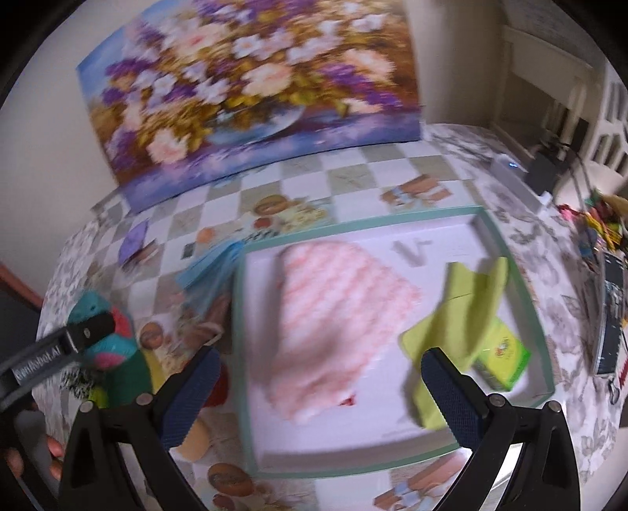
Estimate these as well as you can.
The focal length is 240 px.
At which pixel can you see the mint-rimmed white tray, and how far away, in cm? (x=510, y=252), 20.0 centimetres
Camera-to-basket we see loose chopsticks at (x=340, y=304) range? basket we see loose chopsticks not found
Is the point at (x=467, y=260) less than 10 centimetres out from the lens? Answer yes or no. no
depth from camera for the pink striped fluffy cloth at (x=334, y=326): ~19.8 centimetres
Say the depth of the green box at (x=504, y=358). ~15.9 centimetres
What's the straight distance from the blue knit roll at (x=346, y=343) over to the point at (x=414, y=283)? blue knit roll not visible
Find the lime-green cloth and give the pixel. (x=463, y=315)
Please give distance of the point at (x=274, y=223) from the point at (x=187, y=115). ~25.0 centimetres
